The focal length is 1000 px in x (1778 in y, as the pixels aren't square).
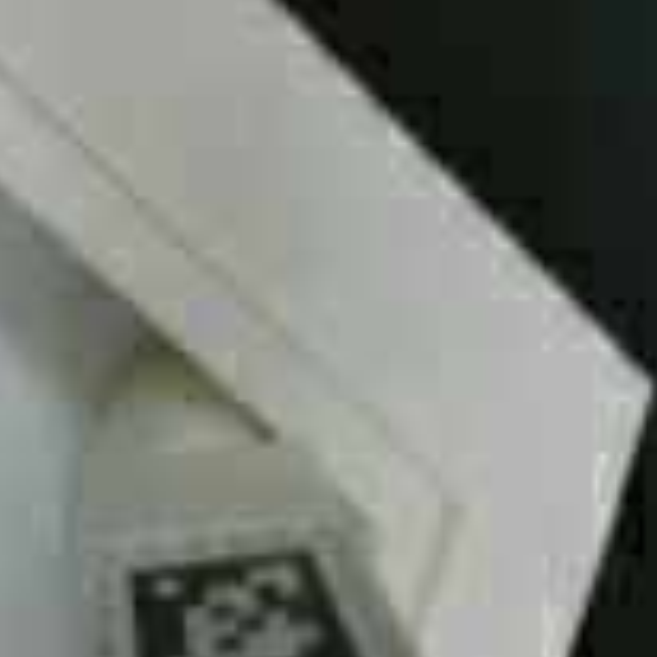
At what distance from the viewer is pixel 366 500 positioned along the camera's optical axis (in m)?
0.14

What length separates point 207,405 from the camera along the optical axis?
0.14 m

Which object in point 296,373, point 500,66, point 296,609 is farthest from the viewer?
point 500,66

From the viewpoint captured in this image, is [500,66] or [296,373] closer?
[296,373]

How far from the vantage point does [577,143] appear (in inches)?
6.64

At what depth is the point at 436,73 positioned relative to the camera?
0.530 feet

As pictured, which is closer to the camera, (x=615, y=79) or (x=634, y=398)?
(x=634, y=398)

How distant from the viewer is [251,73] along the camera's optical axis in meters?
0.13

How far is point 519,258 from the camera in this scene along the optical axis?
0.14 m

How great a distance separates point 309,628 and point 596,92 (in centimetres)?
10.1

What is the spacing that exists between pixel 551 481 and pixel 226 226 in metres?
0.05

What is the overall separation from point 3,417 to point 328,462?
0.05 m

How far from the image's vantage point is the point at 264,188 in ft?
0.42

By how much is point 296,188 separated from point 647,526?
0.08m

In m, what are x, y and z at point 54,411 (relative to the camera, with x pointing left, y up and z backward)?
(0.041, -0.007, -0.149)

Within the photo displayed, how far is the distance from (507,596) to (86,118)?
0.222 feet

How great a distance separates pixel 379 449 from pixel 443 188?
0.069 feet

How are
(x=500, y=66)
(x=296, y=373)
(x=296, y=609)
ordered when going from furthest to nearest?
(x=500, y=66) > (x=296, y=373) > (x=296, y=609)

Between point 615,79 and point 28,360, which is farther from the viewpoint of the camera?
point 615,79

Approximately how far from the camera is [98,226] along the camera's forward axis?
0.12m

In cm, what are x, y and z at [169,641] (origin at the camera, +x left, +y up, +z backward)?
(1.3, -1.5, -8.2)

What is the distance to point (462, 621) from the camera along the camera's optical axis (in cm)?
14.1

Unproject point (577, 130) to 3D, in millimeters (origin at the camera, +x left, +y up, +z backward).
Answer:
(-39, 18, -168)
